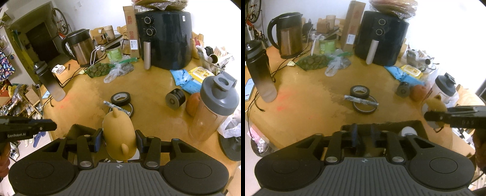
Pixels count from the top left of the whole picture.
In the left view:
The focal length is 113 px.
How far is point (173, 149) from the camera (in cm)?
7.4
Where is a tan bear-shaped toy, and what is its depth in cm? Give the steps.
Pixel: (119, 135)
Edge pixels: (103, 138), (134, 132)
Size in the image = sqrt((134 - 103)^2 + (138 - 132)^2) = 32 px
Physical size ≈ 3.3 cm
Distance from the camera = focal length * physical size / size in the image = 113 * 3.3 / 32 = 11.7 cm
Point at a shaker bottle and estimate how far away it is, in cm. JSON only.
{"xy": [215, 108], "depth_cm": 14.1}
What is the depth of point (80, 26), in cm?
153.2
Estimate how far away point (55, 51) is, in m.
3.774
